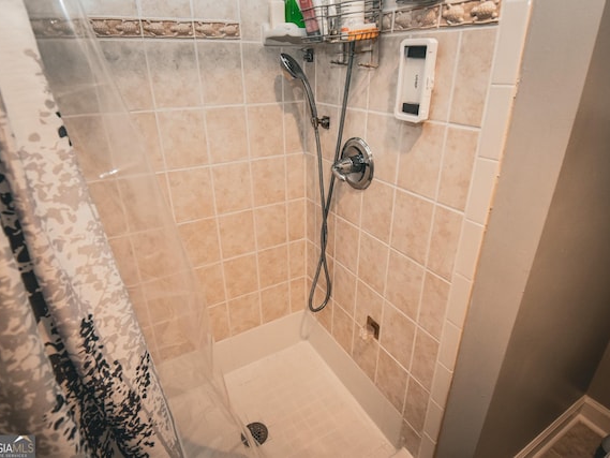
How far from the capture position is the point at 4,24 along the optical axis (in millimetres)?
437

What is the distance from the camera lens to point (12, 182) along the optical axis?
0.43 metres

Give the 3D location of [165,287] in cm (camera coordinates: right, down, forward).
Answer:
(-32, 14, 80)

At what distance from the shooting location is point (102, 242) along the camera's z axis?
558 millimetres

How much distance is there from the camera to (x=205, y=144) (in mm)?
1276

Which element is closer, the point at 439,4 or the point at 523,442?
the point at 439,4

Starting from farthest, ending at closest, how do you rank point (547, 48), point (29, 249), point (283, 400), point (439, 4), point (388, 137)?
1. point (283, 400)
2. point (388, 137)
3. point (439, 4)
4. point (547, 48)
5. point (29, 249)

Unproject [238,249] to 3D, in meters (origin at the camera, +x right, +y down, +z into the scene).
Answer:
(-0.29, 0.09, 1.51)

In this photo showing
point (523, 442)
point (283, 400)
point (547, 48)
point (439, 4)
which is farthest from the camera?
point (283, 400)

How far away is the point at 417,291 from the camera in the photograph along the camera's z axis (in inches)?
41.4

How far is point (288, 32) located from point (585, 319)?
4.35 ft

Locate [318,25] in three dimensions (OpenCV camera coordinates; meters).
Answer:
(0.04, -0.60, 1.01)

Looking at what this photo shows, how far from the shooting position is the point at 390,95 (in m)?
0.97

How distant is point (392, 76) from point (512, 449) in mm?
1322

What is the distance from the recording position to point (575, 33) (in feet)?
1.92

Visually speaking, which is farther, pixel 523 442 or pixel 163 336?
pixel 523 442

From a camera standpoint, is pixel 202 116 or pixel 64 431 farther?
pixel 202 116

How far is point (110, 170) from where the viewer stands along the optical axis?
67 cm

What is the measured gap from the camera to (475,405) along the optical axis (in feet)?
3.18

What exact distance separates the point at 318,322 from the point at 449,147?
1.17m

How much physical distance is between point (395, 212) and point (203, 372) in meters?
0.72

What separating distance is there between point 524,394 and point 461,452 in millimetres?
266

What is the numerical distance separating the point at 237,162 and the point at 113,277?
0.86 metres
